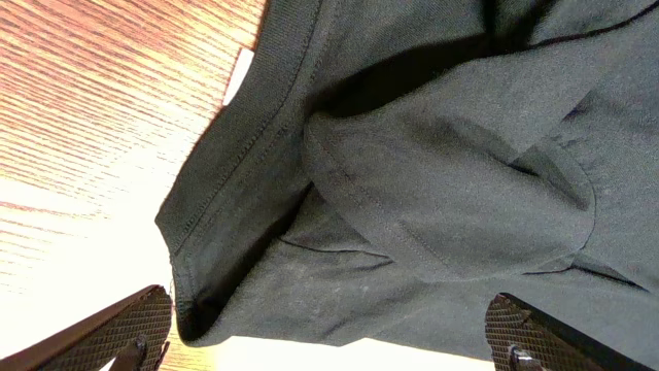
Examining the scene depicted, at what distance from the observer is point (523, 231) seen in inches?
7.75

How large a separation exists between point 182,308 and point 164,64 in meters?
0.137

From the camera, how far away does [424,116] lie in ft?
0.490

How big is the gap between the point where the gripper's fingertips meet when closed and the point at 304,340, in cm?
15.8

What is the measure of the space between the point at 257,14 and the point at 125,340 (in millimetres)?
118

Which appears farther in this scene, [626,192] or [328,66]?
[626,192]

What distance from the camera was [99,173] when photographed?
15.5cm

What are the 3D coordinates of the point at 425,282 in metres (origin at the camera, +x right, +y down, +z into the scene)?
(0.063, 0.064, 0.222)

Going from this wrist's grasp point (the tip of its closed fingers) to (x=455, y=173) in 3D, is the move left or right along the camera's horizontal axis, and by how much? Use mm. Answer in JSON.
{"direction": "right", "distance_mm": 60}

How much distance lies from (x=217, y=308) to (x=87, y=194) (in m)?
0.096

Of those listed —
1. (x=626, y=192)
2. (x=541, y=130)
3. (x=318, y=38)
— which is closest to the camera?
(x=318, y=38)

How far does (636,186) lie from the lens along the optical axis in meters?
0.199

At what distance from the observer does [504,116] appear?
0.153 meters

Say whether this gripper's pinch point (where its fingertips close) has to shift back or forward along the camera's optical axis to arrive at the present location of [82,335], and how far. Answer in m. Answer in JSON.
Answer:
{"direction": "back", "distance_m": 0.031}

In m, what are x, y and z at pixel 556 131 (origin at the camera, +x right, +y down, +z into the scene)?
(0.116, -0.029, 0.171)

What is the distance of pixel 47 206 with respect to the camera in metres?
0.160

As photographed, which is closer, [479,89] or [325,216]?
[479,89]

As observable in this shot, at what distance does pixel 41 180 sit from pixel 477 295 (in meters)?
0.265

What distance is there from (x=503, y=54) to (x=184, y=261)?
0.185m

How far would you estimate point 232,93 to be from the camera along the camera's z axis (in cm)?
14.5

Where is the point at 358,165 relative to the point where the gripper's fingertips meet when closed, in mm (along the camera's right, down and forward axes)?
(14, -44, 66)

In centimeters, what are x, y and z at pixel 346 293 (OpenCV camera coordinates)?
(1.0, 6.8, 21.3)

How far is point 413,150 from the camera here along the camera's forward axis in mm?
157

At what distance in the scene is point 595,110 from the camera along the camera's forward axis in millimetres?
168

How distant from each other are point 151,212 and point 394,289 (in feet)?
0.496

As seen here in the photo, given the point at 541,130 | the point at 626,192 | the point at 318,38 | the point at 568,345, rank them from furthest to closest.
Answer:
the point at 626,192 > the point at 541,130 > the point at 318,38 > the point at 568,345
